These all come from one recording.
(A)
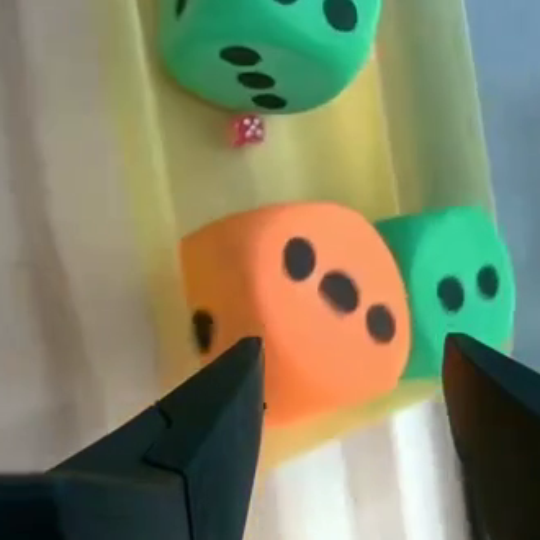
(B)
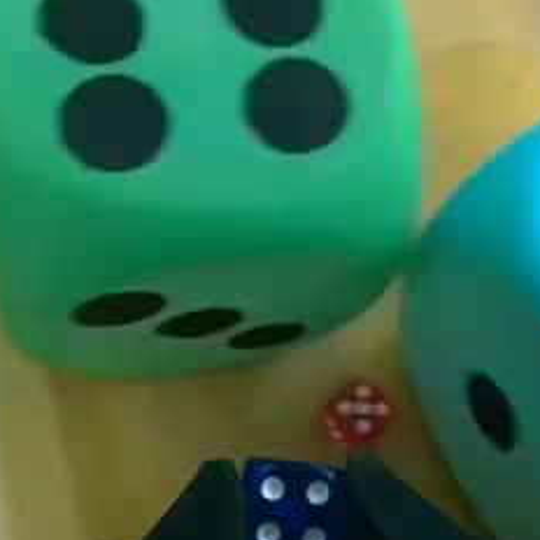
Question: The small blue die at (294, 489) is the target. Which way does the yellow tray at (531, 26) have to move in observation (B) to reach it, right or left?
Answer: left

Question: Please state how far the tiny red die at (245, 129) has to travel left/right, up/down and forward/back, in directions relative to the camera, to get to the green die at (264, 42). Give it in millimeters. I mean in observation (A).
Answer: right 16 mm; up 17 mm; back 64 mm

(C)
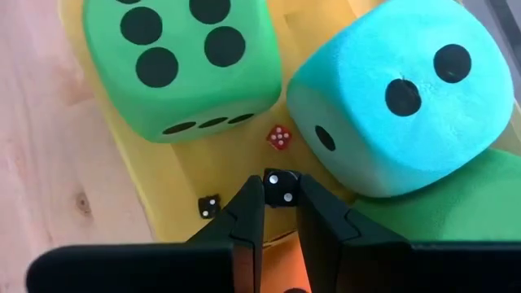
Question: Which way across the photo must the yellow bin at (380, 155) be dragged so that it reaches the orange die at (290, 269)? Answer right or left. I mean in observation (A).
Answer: left

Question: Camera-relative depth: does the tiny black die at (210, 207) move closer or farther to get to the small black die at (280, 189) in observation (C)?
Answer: closer

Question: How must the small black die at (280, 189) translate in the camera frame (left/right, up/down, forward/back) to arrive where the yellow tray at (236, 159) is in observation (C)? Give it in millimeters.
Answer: left 24 mm; up 7 mm; forward 87 mm

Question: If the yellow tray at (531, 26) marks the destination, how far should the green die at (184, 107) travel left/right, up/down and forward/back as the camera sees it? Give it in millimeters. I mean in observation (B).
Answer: right 98 mm; up 64 mm; forward 111 mm

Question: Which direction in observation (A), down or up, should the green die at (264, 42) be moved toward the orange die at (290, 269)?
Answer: down

